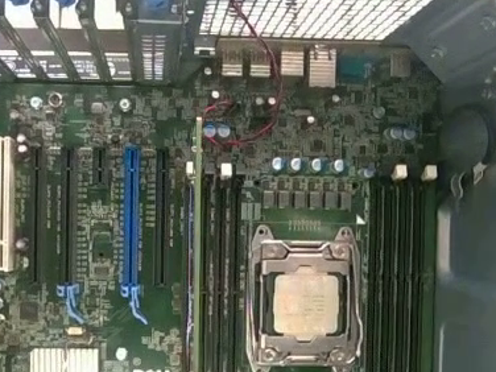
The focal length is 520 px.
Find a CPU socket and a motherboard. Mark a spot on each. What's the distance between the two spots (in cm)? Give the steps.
CPU socket: at (302, 282), depth: about 34.3 cm
Motherboard: at (160, 236), depth: about 34.2 cm
Gap in the image plane: about 9.9 cm
Depth gap = 34.3 - 34.2 = 0.1 cm
Distance = sqrt(gap in the image plane^2 + depth gap^2) = sqrt(9.9^2 + 0.1^2) = 9.9 cm
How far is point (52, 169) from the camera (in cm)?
34.2
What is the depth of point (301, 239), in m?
0.348
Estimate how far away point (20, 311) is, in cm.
34.3
